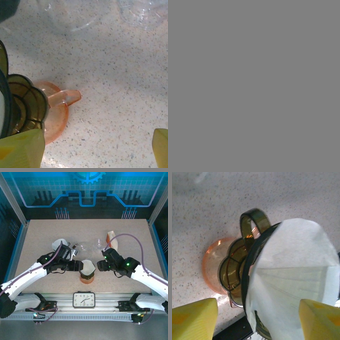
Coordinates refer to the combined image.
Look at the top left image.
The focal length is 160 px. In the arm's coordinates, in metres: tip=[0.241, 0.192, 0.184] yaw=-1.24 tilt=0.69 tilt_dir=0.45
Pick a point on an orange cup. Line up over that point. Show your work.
Orange cup: at (55, 117)
Where the gripper would land: (108, 122)
Gap right in the image ~ -0.083 m
Gap up in the image ~ 0.010 m
Image right, in the arm's axes = (cos(yaw), sin(yaw)) = (cos(-1.24), sin(-1.24)) = (0.325, -0.946)
Image up, in the arm's axes = (-sin(yaw), cos(yaw)) = (0.946, 0.325)
Move = gap right * image right + gap up * image up = -0.083 * (0.325, -0.946) + 0.010 * (0.946, 0.325) = (-0.018, 0.082) m
Goal = tip + move = (0.241, 0.192) + (-0.018, 0.082) = (0.223, 0.274) m
Distance to move = sqrt((-0.018)**2 + 0.082**2) = 0.084 m
Lined up already (within 0.02 m)? 0.084 >= 0.02, so no
